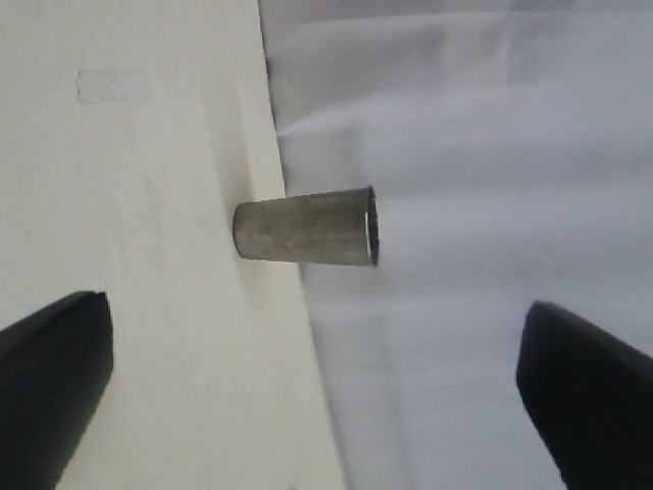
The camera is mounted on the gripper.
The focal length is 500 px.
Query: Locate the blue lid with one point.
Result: I don't see the blue lid anywhere in the frame.
